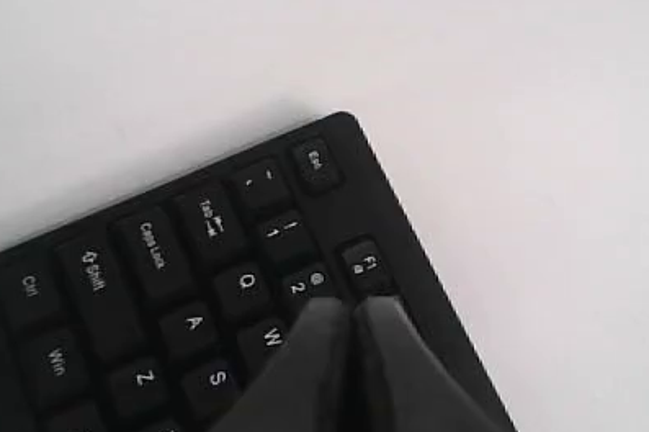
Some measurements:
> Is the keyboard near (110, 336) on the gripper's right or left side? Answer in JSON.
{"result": "left"}
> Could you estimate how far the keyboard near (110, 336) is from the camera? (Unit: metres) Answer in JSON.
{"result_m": 0.239}
